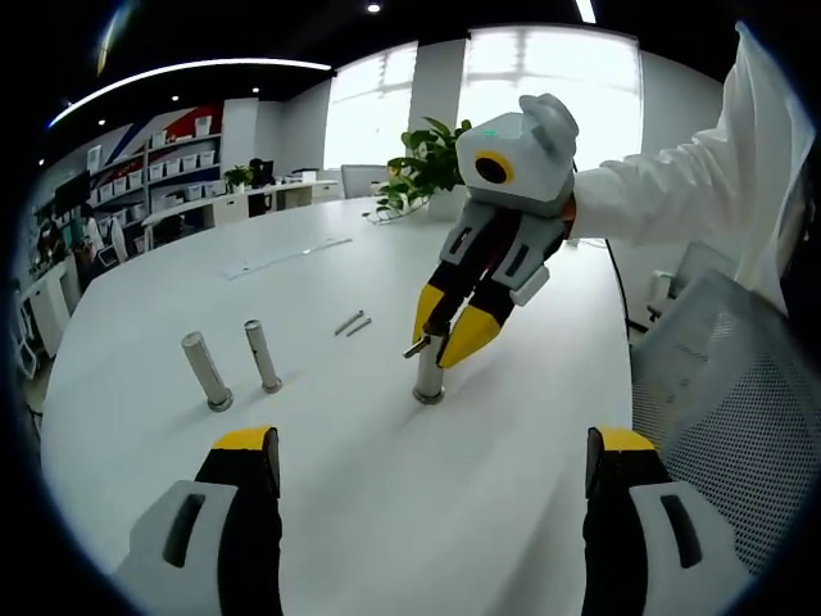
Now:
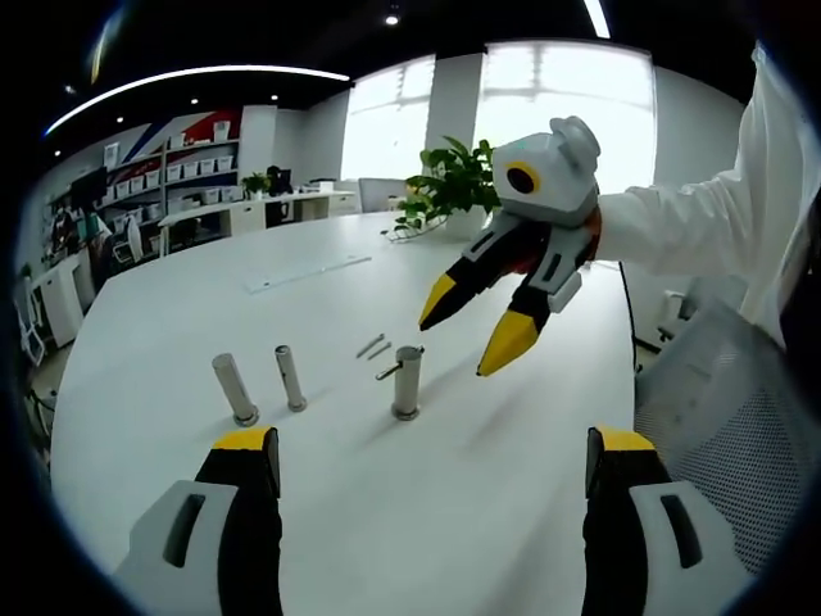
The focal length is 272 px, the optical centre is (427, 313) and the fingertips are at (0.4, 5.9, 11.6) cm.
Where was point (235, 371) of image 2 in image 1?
[206, 353]
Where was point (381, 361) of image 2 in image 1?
[361, 338]
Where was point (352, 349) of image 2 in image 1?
[330, 327]
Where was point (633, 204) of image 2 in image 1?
[608, 179]
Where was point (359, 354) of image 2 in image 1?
[338, 331]
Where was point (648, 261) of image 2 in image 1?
[628, 235]
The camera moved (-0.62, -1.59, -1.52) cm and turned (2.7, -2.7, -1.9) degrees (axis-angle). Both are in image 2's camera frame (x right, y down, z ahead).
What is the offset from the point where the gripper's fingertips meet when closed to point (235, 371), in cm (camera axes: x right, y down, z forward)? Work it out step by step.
Match in image 1: (206, 353)
Lens distortion: too large to triangulate
Depth by eye: about 17.2 cm
Right of the camera: about -15.2 cm
Down from the camera: about 4.6 cm
Offset = (right, down, depth) - fingertips = (-15.2, 4.6, 17.2) - (0.4, 5.9, 11.6) = (-15.6, -1.3, 5.6) cm
Is that point where the fingertips would close? no
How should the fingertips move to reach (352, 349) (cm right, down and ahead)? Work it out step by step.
Match in image 1: (330, 327)
Lens distortion: too large to triangulate
Depth by eye: about 30.5 cm
Right of the camera: about -8.8 cm
Down from the camera: about 4.2 cm
Offset = (right, down, depth) - fingertips = (-8.8, 4.2, 30.5) - (0.4, 5.9, 11.6) = (-9.2, -1.7, 18.9) cm
Is that point where the fingertips would close? no
